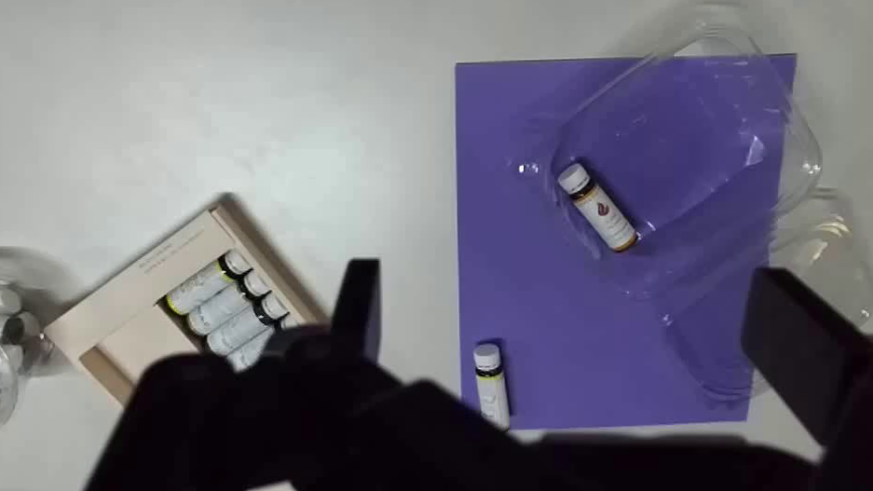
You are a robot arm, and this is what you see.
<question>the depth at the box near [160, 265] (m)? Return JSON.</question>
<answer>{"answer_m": 0.540}</answer>
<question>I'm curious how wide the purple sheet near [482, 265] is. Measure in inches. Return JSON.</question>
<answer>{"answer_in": 10.2}</answer>
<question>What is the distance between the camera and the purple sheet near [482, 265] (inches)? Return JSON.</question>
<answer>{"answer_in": 22.5}</answer>
